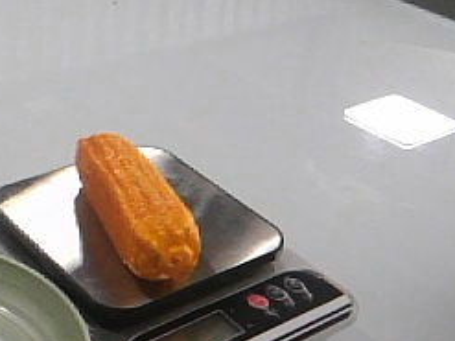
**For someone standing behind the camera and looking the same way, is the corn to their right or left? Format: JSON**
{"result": "left"}

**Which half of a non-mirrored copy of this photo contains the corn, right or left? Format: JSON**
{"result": "left"}

